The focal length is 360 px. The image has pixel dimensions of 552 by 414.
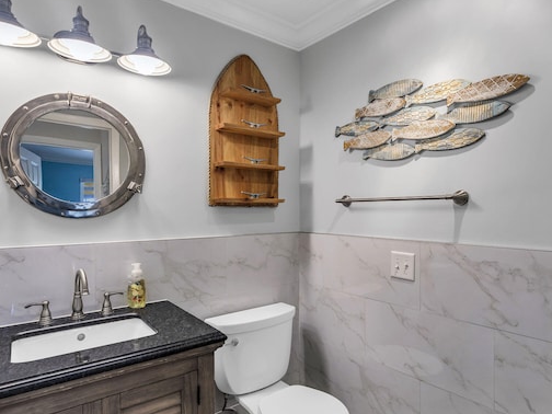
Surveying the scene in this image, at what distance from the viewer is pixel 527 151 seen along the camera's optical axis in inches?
49.9

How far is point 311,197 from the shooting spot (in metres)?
2.22

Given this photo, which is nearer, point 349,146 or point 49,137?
point 49,137

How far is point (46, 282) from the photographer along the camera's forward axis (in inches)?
60.0

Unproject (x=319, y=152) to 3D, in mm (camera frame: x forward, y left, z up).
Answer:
(2161, -265, 327)

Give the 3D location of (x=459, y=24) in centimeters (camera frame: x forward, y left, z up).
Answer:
(148, -78, 77)

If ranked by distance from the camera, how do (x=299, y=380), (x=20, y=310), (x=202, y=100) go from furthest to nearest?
(x=299, y=380) > (x=202, y=100) > (x=20, y=310)

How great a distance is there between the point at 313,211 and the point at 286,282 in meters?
0.47

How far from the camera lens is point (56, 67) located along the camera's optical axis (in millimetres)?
1563

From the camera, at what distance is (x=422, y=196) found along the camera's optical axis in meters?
1.59

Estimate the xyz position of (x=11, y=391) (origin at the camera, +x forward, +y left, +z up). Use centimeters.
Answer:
(99, 70, -49)

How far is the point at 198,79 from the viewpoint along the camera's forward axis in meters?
1.93

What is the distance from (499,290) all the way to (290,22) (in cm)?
181

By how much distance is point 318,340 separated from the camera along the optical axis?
2155 mm

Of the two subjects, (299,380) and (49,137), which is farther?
(299,380)

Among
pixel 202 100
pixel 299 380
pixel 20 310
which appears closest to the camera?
pixel 20 310

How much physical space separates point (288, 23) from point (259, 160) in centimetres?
85

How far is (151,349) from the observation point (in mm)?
1215

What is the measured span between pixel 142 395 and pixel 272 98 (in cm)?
154

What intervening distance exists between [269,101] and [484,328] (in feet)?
5.00

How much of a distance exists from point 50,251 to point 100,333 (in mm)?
394

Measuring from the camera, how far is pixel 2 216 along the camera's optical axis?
146cm
